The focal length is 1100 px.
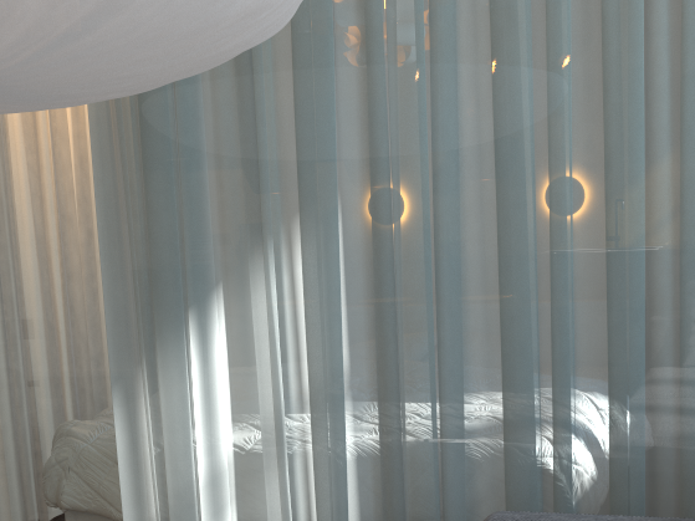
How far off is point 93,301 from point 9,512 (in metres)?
0.71

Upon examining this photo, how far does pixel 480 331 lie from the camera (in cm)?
265

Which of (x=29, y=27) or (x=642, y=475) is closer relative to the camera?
(x=29, y=27)

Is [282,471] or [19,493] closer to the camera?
[282,471]

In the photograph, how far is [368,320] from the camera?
9.01ft

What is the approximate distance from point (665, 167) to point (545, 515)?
82cm

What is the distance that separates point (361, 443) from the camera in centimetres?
277

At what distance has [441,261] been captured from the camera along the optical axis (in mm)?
2674

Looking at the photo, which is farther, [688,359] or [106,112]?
[106,112]

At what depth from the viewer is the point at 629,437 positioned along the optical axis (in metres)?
2.54

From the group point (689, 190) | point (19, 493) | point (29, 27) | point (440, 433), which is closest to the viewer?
point (29, 27)

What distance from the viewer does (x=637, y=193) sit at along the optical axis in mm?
2508

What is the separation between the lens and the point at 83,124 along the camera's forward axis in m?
3.00

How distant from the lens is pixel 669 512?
251 centimetres

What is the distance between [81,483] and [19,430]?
24 cm

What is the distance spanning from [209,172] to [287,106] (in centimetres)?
27

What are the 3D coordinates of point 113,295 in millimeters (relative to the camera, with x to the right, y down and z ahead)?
(-633, 96, 2998)

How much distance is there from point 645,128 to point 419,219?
561 mm

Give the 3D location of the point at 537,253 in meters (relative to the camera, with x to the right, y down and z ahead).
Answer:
(0.45, -0.02, 2.59)

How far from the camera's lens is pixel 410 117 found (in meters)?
2.68

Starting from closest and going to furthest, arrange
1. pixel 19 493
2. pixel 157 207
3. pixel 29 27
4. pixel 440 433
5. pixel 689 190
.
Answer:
pixel 29 27 → pixel 689 190 → pixel 440 433 → pixel 157 207 → pixel 19 493

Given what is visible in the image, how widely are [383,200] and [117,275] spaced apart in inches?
30.7

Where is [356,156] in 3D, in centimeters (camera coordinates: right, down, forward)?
(2, -25, 274)
